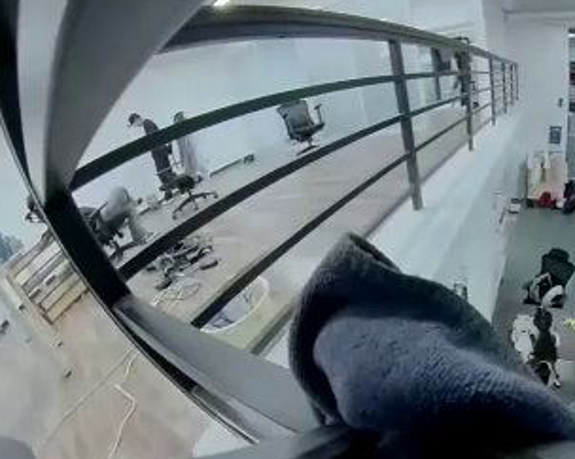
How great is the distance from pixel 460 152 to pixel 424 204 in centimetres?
119.0

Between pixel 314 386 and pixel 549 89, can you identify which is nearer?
pixel 314 386

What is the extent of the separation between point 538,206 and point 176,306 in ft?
26.611

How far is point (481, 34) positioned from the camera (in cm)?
334.1

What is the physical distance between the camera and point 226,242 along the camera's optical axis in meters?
2.516

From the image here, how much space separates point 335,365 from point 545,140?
8136 mm

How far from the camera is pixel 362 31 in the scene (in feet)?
3.199

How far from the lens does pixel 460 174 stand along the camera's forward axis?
5.835ft

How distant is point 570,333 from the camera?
2.049 meters

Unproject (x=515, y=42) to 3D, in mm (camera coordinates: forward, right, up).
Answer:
(4804, 4632, 4717)

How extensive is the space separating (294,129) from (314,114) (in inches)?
25.08

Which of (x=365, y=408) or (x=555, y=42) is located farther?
(x=555, y=42)

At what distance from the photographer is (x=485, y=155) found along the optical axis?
6.680 ft

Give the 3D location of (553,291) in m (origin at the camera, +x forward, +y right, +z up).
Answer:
(2.592, 3.395, -0.724)

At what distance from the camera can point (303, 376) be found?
0.114 metres

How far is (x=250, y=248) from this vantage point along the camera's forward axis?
224.7 cm

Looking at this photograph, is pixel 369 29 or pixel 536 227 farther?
pixel 536 227

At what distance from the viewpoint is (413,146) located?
1.363 m

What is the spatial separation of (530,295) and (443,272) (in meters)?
3.317

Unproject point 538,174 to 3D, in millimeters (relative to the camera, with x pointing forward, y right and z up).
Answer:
(5424, 6047, 1729)

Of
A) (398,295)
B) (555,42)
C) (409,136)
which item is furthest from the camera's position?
(555,42)

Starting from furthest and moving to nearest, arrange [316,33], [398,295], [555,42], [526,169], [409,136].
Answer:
1. [526,169]
2. [555,42]
3. [409,136]
4. [316,33]
5. [398,295]

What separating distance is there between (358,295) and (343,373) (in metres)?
0.030
